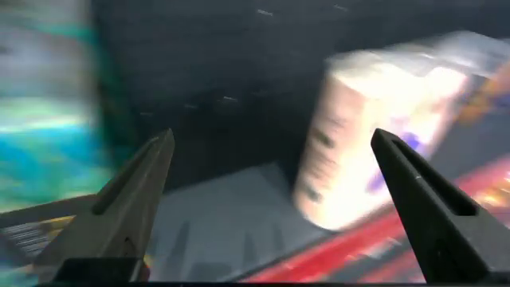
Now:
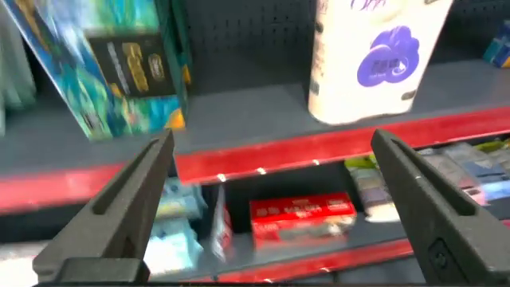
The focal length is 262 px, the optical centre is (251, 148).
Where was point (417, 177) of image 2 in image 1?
on the gripper
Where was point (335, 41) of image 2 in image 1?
[347, 161]
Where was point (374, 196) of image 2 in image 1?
hidden
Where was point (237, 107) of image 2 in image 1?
[215, 213]
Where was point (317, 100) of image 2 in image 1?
[318, 207]
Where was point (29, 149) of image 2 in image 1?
out of view
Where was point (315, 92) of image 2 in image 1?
[315, 199]
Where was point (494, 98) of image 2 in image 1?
[463, 167]
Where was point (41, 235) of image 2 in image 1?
out of view
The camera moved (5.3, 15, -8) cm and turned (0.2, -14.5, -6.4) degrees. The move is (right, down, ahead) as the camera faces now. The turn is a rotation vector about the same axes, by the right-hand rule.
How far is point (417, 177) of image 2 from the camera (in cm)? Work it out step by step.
Same point in image 1: it moves with the camera, so can't triangulate
Depth ≈ 9.3 cm
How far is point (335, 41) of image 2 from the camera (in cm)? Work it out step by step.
Same point in image 1: (347, 161)
Lens distortion: small
Without the rotation = (347, 161) rotated by (-0.2, 14.5, 6.4) degrees = (429, 180)
Shift in y = 180 - 41 = 139 px
Pixels from centre = 180 - 148 = 32 px
Depth = (focal length × move down - pixels from centre × move ahead) / shift = (262 × 15 - 32 × (-8)) / 139 = (3930 - (-256)) / 139 = 4186 / 139 = 30.1 cm
